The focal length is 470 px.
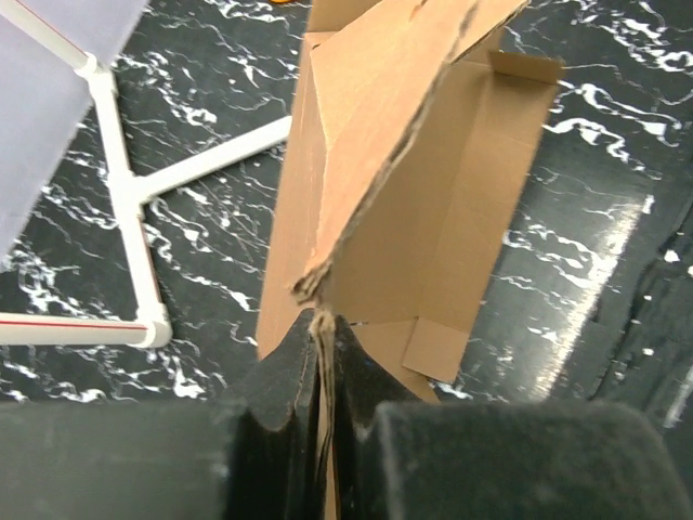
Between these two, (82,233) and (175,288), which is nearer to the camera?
(175,288)

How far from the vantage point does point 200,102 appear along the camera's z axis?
62.3 cm

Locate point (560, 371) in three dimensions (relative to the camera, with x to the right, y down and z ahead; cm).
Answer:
(21.6, 11.2, 47.6)

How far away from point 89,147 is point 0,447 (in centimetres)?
73.0

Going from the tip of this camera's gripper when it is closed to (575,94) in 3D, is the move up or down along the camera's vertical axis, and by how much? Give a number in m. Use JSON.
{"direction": "up", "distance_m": 0.200}

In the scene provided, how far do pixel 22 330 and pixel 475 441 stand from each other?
1.401 feet

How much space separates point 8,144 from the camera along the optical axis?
1.952ft

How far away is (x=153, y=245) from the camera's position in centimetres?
60.1

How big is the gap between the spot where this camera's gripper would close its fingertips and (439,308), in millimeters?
323

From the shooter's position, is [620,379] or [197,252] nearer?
[620,379]

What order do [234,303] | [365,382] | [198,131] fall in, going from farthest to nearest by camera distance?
[198,131]
[234,303]
[365,382]

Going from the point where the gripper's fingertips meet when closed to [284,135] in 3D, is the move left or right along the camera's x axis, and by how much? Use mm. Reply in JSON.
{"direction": "left", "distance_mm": 68}

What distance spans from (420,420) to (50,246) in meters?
0.737

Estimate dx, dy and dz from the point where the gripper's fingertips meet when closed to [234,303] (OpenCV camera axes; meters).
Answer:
(-0.129, 0.034, 0.414)

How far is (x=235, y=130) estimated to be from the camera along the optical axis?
60.3cm

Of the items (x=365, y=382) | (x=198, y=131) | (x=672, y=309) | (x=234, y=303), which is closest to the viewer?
(x=365, y=382)

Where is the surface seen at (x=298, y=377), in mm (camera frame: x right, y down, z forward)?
(-9, 23, 90)

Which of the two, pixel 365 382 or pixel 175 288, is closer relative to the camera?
pixel 365 382

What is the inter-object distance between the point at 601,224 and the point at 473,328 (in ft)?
0.555

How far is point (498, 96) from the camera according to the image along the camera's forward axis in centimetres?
37.9

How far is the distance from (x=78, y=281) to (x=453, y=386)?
50.2 centimetres

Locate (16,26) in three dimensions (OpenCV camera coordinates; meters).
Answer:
(-0.396, -0.280, 0.545)

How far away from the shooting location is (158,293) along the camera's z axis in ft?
1.902

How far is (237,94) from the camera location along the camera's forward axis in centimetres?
61.2

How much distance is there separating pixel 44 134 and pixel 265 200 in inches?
13.32

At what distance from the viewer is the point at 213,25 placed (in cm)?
64.0

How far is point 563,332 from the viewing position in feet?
1.574
